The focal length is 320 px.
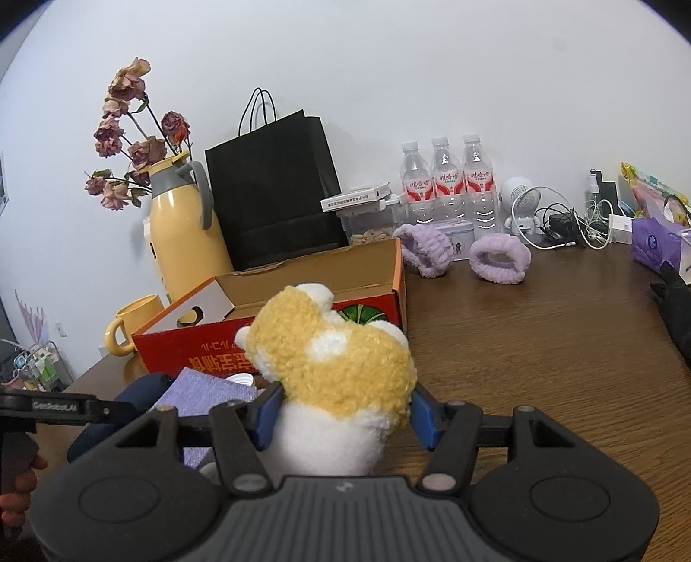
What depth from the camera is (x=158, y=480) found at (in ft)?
0.164

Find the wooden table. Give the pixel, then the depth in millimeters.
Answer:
(540, 346), 257 millimeters

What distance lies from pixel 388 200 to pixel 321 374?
1.505 ft

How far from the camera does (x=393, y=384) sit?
11.8 centimetres

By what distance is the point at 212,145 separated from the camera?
668 millimetres

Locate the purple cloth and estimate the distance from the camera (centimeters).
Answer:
(207, 389), 22.3 centimeters

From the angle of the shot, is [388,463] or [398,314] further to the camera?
[398,314]

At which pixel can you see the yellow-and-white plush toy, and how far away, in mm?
[333,368], 120 mm

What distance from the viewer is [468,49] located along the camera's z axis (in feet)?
1.512

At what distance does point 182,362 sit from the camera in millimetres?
337

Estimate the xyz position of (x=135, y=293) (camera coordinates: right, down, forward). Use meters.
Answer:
(-0.724, -0.063, 0.929)

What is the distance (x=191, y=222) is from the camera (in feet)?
1.647

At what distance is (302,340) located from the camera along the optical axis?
5.21 inches

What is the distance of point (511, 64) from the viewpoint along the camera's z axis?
1.481 ft

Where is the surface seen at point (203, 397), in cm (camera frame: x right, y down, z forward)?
(-10.6, 6.3, 21.6)

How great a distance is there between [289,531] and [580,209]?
779 millimetres

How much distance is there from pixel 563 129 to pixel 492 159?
19.4 cm

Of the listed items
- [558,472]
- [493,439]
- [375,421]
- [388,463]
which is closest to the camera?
[558,472]

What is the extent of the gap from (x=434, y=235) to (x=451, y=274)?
0.066m

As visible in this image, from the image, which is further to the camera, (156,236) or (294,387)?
(156,236)
